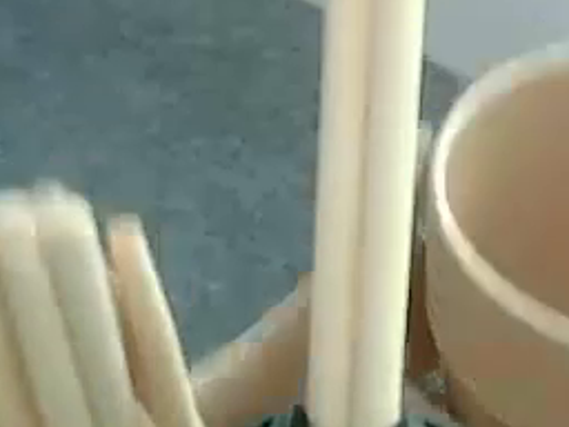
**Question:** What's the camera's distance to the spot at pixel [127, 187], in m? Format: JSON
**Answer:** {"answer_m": 0.458}

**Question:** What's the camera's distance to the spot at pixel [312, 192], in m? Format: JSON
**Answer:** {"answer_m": 0.455}

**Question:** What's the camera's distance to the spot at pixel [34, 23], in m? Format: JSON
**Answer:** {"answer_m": 0.580}

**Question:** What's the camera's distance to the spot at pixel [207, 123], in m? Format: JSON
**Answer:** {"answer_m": 0.502}

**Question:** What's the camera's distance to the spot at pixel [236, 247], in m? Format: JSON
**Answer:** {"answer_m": 0.424}

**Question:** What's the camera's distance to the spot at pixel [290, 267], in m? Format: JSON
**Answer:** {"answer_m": 0.413}

